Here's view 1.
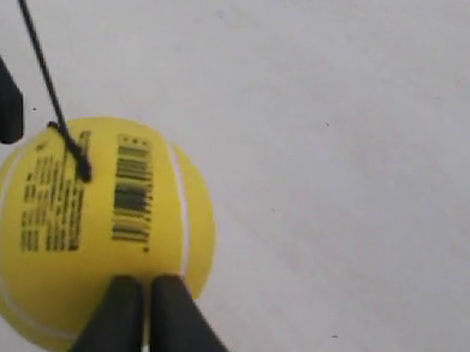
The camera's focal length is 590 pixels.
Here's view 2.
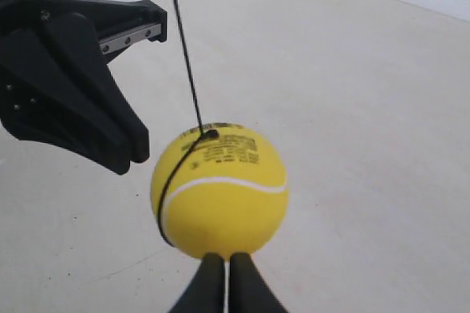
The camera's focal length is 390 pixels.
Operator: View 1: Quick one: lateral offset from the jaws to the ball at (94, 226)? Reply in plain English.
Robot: The TCP must translate sideways to align with the ball at (94, 226), by 11 mm left.
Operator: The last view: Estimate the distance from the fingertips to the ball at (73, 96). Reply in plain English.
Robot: The distance separating the ball at (73, 96) from the fingertips is 100 mm.
